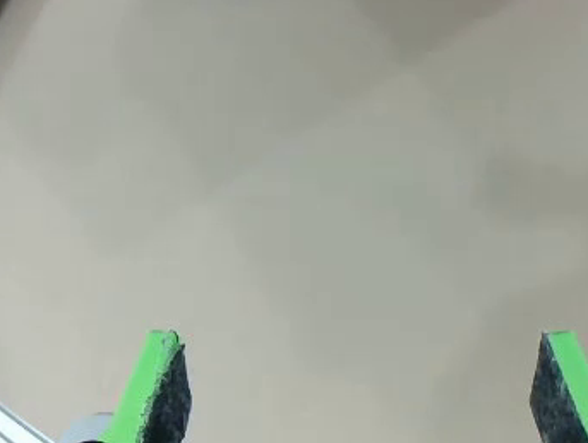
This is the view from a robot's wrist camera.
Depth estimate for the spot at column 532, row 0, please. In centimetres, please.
45.6
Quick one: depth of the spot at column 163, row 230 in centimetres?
47.4
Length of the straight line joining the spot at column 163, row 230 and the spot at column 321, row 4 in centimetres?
21.5
